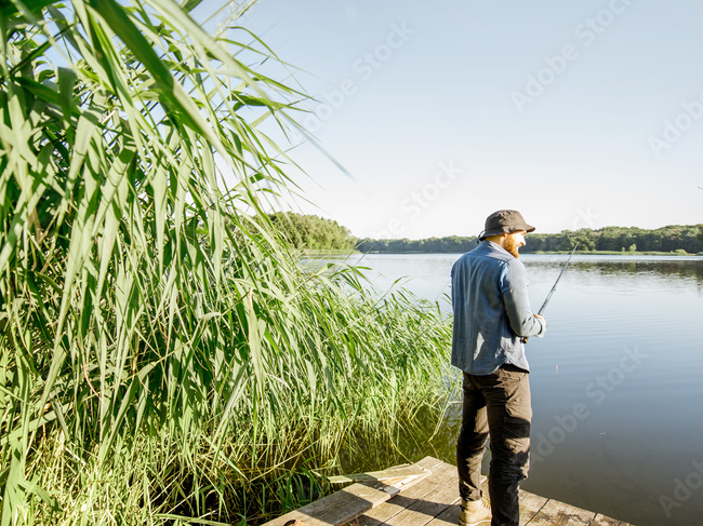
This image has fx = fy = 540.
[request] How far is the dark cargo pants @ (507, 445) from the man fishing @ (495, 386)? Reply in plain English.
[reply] Estimated: 0.28 meters.
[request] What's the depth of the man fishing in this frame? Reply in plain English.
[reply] Approximately 2.63 meters.
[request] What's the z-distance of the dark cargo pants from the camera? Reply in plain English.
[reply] The depth is 2.54 meters.
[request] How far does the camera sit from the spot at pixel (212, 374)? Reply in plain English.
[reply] 2.02 meters, roughly.
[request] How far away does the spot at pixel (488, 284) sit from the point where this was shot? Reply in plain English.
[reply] The spot at pixel (488, 284) sits about 2.71 meters away.
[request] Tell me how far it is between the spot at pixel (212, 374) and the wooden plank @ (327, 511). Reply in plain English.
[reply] Somewhere around 1.26 meters.
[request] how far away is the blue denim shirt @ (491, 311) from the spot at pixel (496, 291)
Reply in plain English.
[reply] Just about 0.11 meters.
